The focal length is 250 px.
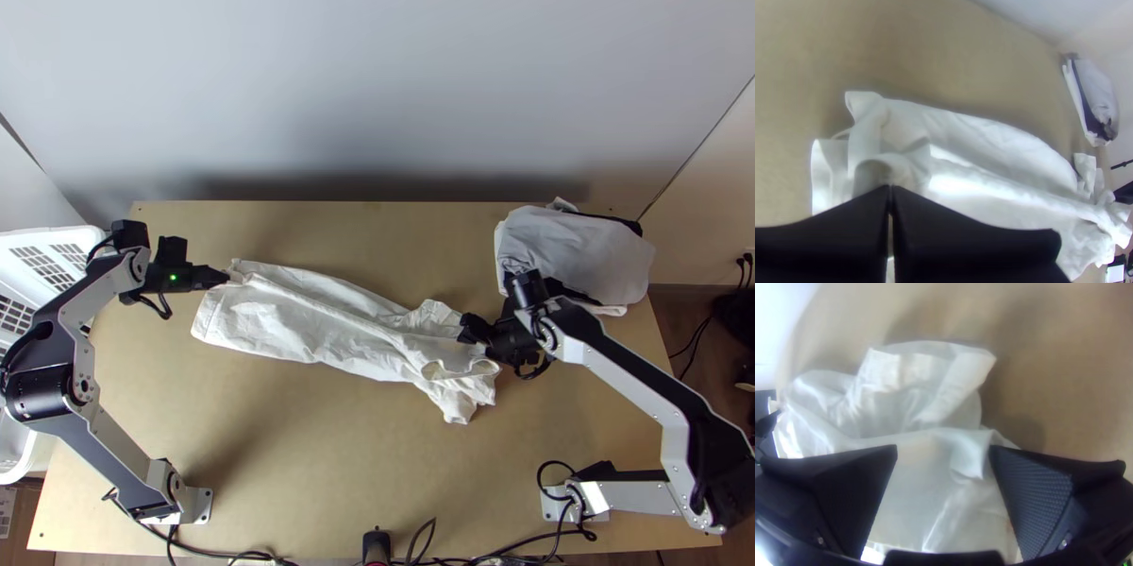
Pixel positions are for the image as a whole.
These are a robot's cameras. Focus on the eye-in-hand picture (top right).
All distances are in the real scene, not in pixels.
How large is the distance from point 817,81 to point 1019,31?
44.1 centimetres

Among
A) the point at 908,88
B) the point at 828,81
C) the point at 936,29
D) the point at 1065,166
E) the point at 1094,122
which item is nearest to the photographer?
the point at 828,81

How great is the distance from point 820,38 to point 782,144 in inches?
3.51

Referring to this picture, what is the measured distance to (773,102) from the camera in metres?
0.122

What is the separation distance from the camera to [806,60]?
5.68 inches

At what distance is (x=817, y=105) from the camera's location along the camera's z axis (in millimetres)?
142

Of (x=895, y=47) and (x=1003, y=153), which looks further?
(x=1003, y=153)

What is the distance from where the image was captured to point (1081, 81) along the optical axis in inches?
22.12

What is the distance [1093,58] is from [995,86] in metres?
1.340

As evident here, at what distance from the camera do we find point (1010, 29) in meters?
0.430

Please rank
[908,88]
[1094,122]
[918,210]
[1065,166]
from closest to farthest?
[918,210] < [908,88] < [1065,166] < [1094,122]

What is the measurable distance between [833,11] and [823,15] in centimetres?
1.1

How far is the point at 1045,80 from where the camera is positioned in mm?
462

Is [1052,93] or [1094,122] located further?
[1094,122]

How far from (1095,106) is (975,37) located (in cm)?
39.8

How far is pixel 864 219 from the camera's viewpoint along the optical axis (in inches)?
2.44

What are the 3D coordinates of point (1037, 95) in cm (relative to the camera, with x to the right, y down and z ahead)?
(16.2, -7.5, 39.7)

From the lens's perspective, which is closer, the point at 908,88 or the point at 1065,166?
the point at 908,88

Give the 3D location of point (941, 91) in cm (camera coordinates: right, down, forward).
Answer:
(-0.2, -4.7, 22.8)

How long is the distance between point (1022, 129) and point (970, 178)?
14.5 cm

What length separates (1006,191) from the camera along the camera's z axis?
235mm

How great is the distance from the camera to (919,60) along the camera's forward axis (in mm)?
221

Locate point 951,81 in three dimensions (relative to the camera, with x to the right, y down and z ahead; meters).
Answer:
(0.009, -0.060, 0.243)
